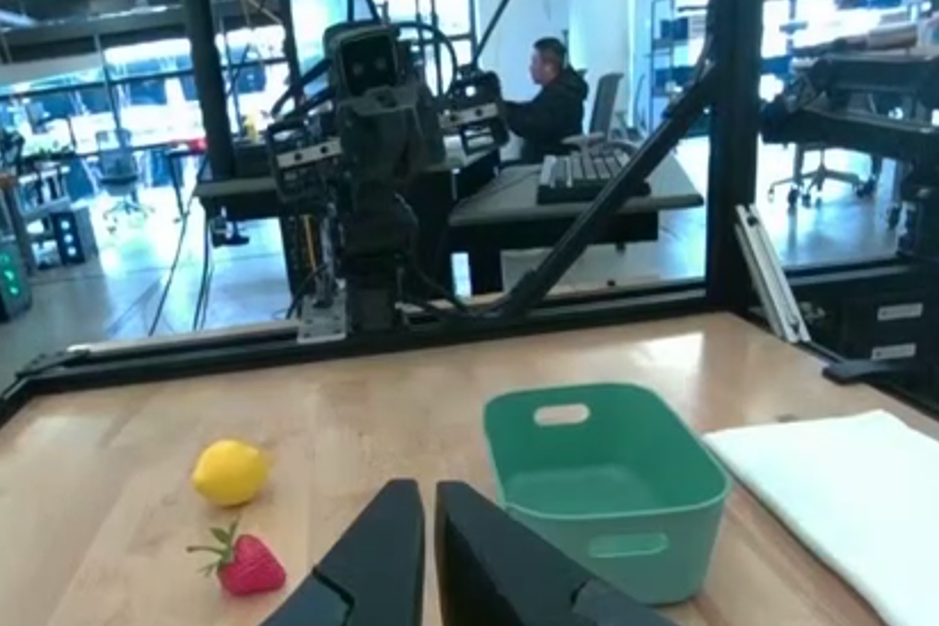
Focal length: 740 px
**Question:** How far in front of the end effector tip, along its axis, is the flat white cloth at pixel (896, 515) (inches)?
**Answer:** 9.2 inches.

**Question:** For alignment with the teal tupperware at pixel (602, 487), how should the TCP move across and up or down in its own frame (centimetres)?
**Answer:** Right: 13.1 centimetres and down: 15.0 centimetres.

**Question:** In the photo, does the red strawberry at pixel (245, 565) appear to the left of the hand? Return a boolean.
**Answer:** True

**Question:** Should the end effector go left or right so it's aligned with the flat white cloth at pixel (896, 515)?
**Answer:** Right.

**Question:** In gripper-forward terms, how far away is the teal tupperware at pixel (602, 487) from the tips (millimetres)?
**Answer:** 300 millimetres.

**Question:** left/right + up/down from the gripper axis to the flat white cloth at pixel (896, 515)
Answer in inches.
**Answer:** Right: 10.3 inches and down: 5.2 inches.

